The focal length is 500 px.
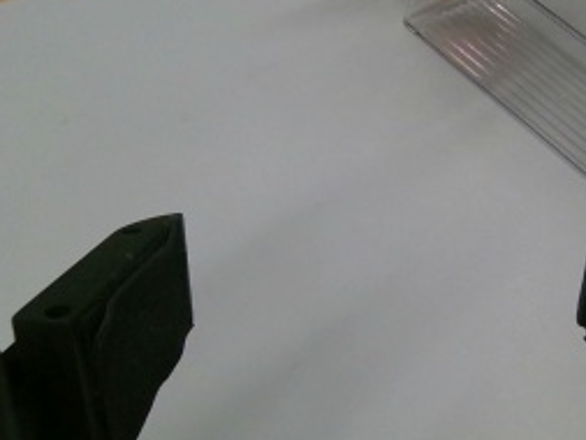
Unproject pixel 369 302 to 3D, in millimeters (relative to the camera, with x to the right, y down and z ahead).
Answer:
(40, 42, 253)

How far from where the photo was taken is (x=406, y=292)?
10.14 inches

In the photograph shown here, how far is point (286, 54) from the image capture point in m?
0.34

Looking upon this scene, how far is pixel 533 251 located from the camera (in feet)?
0.91

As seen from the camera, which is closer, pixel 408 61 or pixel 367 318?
pixel 367 318

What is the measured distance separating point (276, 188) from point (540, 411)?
180 mm

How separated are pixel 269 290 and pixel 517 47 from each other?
0.904ft

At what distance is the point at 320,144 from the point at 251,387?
0.488 feet

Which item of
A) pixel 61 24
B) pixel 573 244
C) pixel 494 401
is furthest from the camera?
pixel 61 24

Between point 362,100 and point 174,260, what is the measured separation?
26.1cm

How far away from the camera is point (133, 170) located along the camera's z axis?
0.934 ft

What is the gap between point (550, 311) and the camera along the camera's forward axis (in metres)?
0.26

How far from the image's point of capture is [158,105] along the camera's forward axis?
0.31 meters

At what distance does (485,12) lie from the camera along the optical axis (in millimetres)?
390

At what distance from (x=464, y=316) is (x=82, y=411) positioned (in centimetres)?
22.0

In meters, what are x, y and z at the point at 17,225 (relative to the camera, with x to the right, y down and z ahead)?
(-0.134, 0.003, 0.262)

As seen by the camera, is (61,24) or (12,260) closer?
(12,260)

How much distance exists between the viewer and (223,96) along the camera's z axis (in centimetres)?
31.9

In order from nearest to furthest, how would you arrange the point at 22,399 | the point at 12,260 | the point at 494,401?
the point at 22,399 → the point at 494,401 → the point at 12,260

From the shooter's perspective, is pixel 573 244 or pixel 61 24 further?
pixel 61 24

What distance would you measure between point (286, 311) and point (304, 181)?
8.0 cm

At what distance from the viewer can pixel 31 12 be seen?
13.47 inches

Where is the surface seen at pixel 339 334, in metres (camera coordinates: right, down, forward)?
(0.023, 0.056, 0.243)
